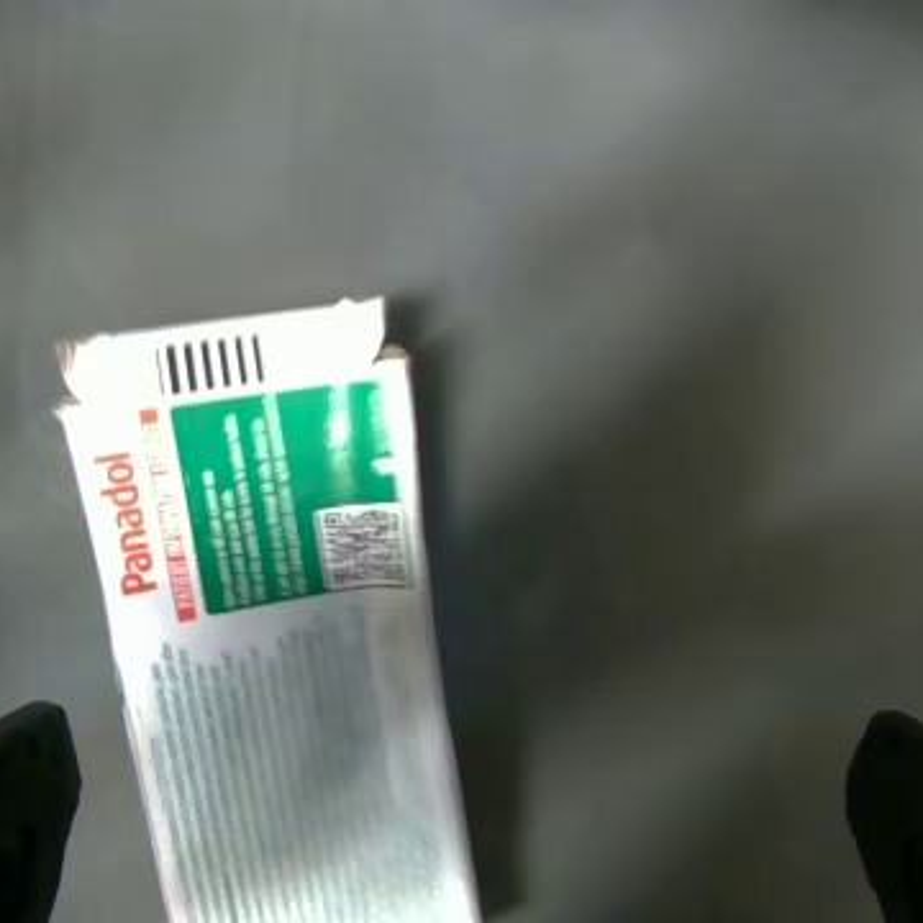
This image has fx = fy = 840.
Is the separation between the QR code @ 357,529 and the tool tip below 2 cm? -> no
